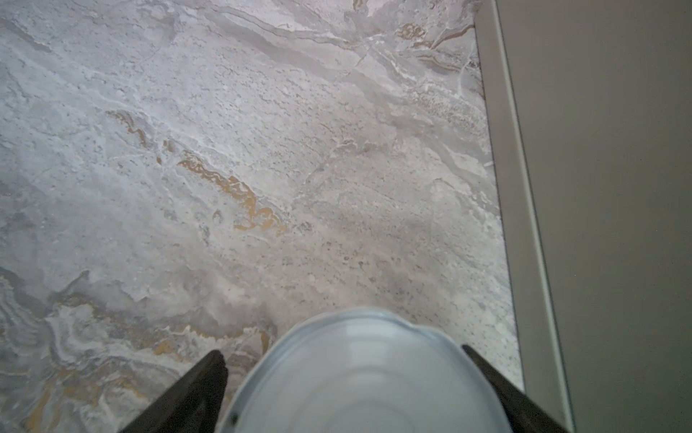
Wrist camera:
Question: Estimate the camera's range to the counter at 617,188.
Options: 10 cm | 2 cm | 6 cm | 3 cm
Answer: 10 cm

Question: Need depth of pixel 611,159 from the camera.
Options: 20 cm | 3 cm | 5 cm | 10 cm
Answer: 10 cm

Question: I need to know if pixel 607,108 is closer than 20 cm to the camera.
Options: Yes | No
Answer: Yes

Question: What is the distance between the camera and pixel 163,263?
Options: 12 cm | 23 cm
Answer: 12 cm

Question: the depth at pixel 301,92?
Options: 10 cm | 16 cm
Answer: 16 cm

Question: What's the distance from my viewpoint to pixel 429,119?
Options: 17 cm | 12 cm
Answer: 17 cm

